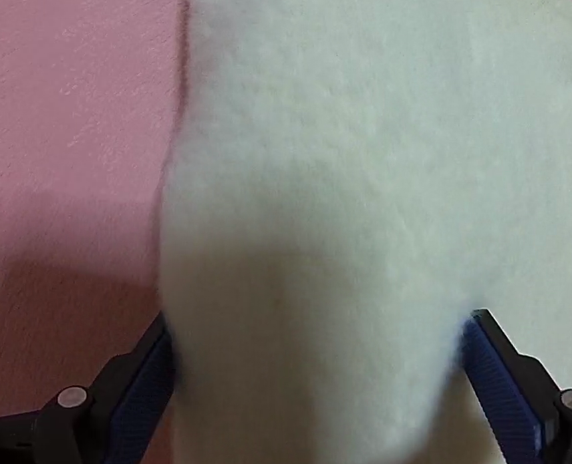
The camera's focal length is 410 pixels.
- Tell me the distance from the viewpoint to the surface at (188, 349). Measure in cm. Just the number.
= 10.5
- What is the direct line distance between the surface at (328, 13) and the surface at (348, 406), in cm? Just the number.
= 11.4
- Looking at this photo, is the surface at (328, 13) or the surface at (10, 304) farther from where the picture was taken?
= surface at (328, 13)
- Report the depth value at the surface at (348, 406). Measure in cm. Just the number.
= 10.6
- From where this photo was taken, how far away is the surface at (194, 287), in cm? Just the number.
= 10.5
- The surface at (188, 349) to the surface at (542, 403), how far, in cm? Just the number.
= 8.8
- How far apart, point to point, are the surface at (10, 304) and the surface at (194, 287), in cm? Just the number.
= 5.2
